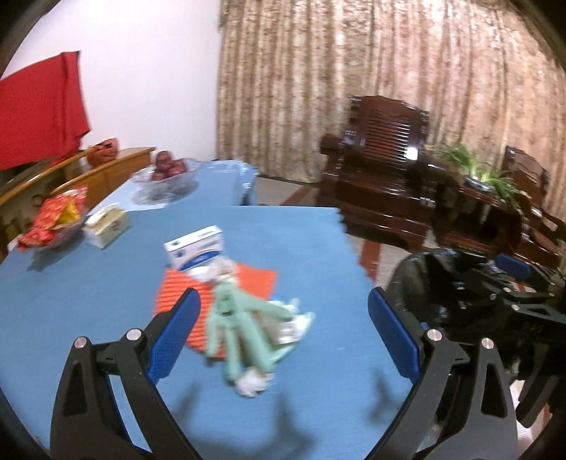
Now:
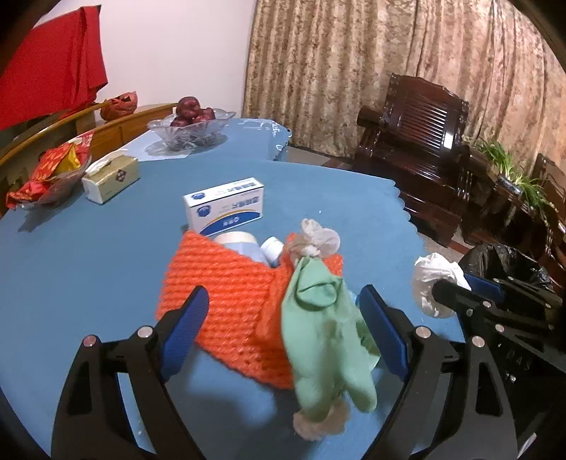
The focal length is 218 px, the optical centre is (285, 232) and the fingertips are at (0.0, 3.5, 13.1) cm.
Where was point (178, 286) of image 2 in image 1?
[166, 302]
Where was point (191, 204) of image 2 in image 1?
[171, 249]
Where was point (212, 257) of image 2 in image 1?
[184, 283]
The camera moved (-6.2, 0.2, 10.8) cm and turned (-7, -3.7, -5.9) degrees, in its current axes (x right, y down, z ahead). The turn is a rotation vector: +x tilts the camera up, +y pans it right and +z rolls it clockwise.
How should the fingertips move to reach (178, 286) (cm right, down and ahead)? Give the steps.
In image 1: (166, 302)
Lens distortion: too large to triangulate
Estimated depth ≈ 16.8 cm
Right of the camera ≈ -9.2 cm
Down from the camera ≈ 4.7 cm
Offset = (right, down, depth) − fingertips = (-9.2, 4.7, 16.8) − (0.0, 3.5, 13.1) = (-9.2, 1.2, 3.7) cm
Between the fingers? no
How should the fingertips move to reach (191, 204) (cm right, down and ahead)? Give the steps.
In image 1: (171, 249)
Lens distortion: too large to triangulate
Estimated depth ≈ 23.6 cm
Right of the camera ≈ -10.9 cm
Down from the camera ≈ -3.2 cm
Offset = (right, down, depth) − fingertips = (-10.9, -3.2, 23.6) − (0.0, 3.5, 13.1) = (-10.9, -6.7, 10.5) cm
Between the fingers? no
